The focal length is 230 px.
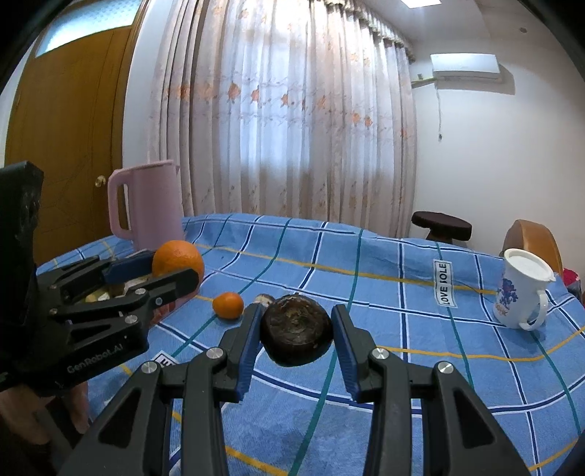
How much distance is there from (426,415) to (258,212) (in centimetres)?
133.0

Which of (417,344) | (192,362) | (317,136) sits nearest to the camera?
(192,362)

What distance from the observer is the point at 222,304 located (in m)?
0.256

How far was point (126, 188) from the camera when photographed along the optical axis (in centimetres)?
88.2

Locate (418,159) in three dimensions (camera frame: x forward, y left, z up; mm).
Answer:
(2082, -1388, 1035)

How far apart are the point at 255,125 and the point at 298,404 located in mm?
1288

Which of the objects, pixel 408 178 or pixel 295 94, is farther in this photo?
pixel 408 178

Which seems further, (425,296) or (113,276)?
(425,296)

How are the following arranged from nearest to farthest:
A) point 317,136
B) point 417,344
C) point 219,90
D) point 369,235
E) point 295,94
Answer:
1. point 417,344
2. point 369,235
3. point 219,90
4. point 295,94
5. point 317,136

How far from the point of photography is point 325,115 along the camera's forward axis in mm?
1303

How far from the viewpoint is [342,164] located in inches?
60.20

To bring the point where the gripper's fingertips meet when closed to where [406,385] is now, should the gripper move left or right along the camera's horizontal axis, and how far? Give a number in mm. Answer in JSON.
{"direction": "right", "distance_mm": 36}

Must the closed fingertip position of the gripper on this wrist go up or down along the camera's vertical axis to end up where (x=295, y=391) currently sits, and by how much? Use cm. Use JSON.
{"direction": "down", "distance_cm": 8.6}

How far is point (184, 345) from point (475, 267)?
0.457m

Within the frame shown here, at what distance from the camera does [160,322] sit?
0.245m

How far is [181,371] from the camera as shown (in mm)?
68

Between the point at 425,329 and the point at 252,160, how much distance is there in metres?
1.204

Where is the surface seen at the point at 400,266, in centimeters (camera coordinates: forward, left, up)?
(34.8, -17.8, -2.4)

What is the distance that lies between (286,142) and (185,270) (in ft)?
4.262

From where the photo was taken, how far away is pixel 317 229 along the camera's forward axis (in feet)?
1.439

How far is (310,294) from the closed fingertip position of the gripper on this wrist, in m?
0.195

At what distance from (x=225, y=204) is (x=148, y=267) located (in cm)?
106.9

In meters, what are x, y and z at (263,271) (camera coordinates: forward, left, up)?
(0.386, 0.054, -0.034)

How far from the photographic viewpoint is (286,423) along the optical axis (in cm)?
13.9

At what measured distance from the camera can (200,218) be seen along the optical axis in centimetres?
56.3

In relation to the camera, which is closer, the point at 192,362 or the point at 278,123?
the point at 192,362

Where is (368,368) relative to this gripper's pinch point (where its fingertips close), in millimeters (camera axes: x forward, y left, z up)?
(-58, -26, -7)
